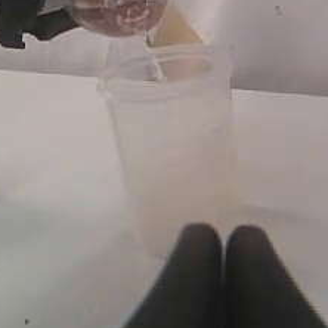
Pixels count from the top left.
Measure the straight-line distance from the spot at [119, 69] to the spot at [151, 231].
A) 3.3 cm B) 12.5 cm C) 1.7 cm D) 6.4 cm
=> B) 12.5 cm
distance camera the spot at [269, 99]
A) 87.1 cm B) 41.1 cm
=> A) 87.1 cm
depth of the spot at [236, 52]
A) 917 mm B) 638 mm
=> A) 917 mm
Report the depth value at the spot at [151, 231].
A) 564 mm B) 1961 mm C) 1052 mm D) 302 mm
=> A) 564 mm
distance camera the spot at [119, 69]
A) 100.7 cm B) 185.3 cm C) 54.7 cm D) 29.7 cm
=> C) 54.7 cm
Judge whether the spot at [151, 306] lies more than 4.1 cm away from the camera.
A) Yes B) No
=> A) Yes
